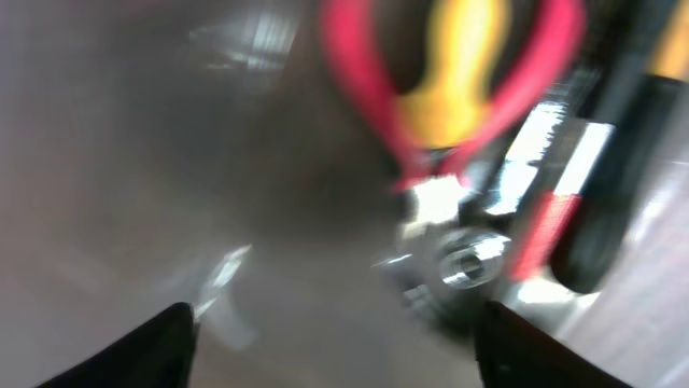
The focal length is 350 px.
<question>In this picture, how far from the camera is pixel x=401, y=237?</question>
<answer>about 15.4 cm</answer>
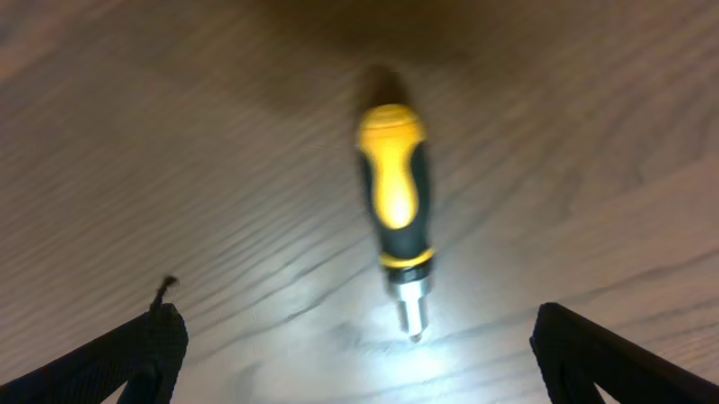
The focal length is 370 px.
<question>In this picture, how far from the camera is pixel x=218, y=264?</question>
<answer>about 18.5 cm</answer>
